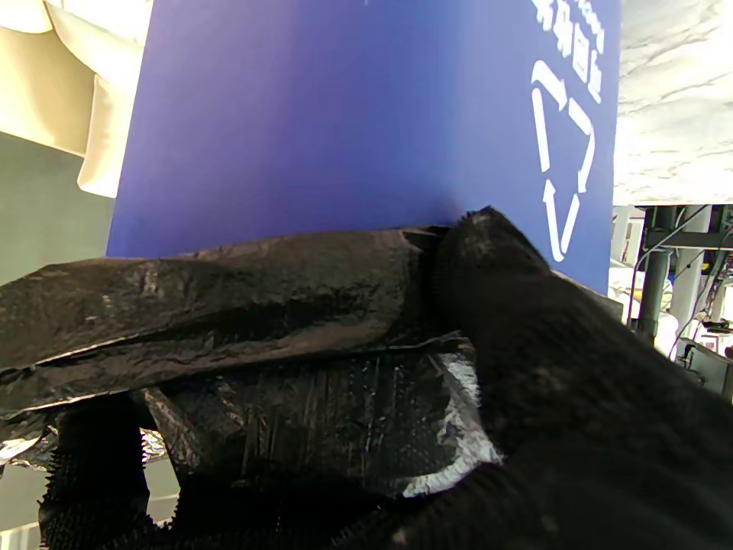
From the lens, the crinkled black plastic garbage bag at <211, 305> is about 80 millimeters away.
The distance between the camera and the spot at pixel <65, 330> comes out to 77 millimeters.
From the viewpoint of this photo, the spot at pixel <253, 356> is 82 millimeters away.
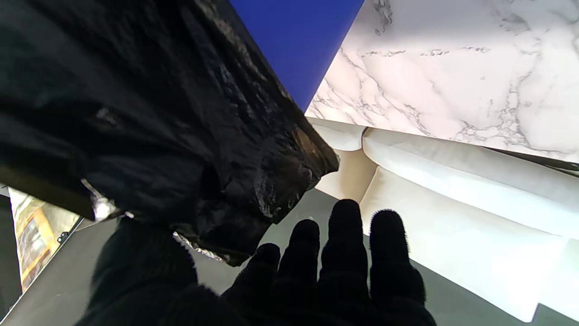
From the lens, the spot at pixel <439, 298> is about 408 millimeters away.
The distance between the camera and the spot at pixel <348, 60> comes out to 310 millimeters.
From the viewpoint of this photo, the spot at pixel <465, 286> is 398 millimeters away.
